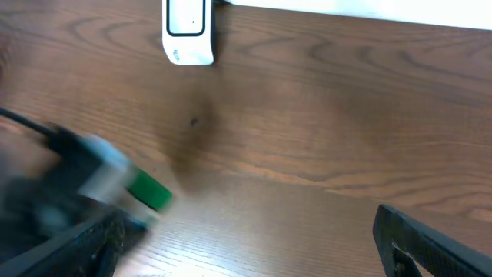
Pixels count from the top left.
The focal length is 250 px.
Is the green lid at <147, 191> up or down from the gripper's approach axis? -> Down
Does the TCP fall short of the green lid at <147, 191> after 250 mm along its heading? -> No
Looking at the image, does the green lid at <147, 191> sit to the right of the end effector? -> No
